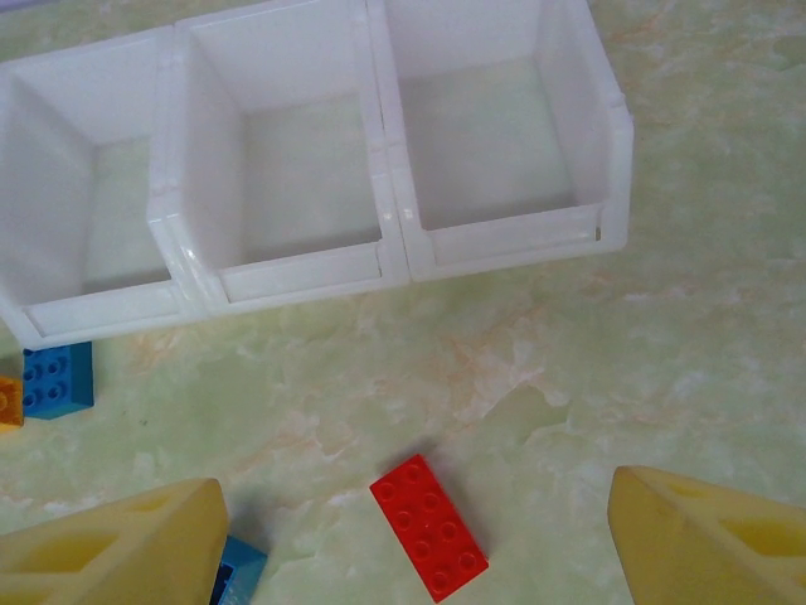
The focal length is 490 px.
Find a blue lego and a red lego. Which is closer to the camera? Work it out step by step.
Blue lego: pixel (57, 380), depth ≈ 30.1 cm
Red lego: pixel (428, 524), depth ≈ 24.5 cm
Compare the depths: 24.5 < 30.1
Closer: red lego
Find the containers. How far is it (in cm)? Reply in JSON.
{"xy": [392, 241], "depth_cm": 26.5}
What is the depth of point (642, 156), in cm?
31.7
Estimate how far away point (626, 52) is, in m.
0.346
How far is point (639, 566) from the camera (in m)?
0.083
